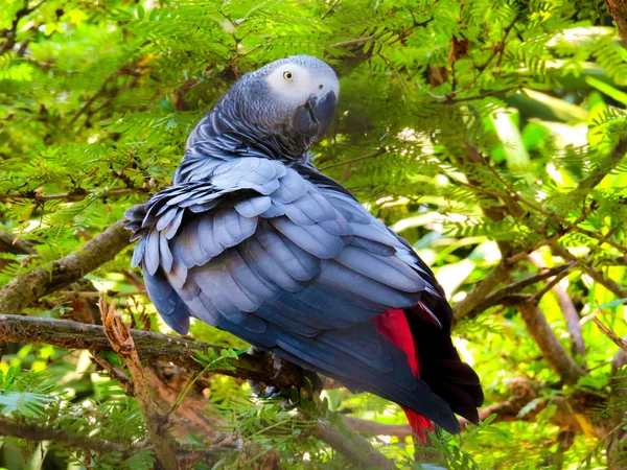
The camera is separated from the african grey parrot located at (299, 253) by 0.683 m.
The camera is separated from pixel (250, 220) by 0.696 m.
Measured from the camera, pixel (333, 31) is 0.821 m away.
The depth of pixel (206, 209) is 0.707 m.
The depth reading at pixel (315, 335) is 0.673 m.
